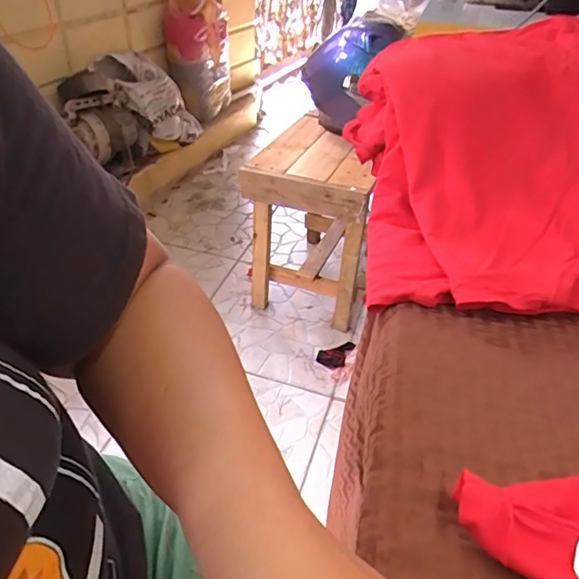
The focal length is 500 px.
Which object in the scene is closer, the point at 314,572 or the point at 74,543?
the point at 314,572

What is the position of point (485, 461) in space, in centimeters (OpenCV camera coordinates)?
(12.5, 11.0, 31.7)

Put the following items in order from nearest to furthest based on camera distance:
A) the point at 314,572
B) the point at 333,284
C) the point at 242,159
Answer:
the point at 314,572 < the point at 333,284 < the point at 242,159

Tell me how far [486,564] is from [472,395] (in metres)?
0.12

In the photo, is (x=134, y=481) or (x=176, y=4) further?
(x=176, y=4)

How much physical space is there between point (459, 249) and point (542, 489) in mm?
238

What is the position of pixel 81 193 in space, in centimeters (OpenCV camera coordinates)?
(-9.2, -4.3, 21.9)

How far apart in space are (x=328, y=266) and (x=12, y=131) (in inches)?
57.68

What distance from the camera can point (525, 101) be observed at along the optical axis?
530 mm

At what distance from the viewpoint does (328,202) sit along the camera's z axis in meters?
1.08

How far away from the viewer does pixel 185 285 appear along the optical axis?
11.38 inches

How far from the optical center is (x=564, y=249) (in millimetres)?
462

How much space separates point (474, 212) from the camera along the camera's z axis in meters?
0.50

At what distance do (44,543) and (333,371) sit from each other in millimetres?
1061

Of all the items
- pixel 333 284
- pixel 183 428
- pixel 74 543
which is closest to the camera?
pixel 183 428

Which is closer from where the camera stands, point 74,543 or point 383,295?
point 74,543

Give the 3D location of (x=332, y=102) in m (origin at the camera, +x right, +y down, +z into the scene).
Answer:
(0.106, -0.458, 1.214)

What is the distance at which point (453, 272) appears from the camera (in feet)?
1.45

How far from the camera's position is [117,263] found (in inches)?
9.18

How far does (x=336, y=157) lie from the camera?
1163 mm

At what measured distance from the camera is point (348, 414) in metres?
0.56

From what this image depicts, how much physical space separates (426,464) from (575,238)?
299 mm

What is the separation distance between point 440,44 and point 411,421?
514mm
